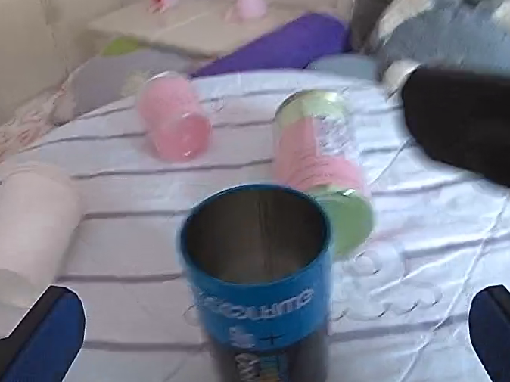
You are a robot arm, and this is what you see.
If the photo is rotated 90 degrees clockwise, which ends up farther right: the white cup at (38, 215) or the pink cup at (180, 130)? the pink cup
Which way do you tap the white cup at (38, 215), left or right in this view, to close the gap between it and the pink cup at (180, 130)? right
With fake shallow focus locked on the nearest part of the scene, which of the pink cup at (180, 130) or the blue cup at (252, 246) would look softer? the pink cup
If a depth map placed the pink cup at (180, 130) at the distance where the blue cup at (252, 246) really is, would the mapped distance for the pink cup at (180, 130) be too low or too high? too low
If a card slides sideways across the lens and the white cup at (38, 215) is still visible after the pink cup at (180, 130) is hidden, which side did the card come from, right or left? right
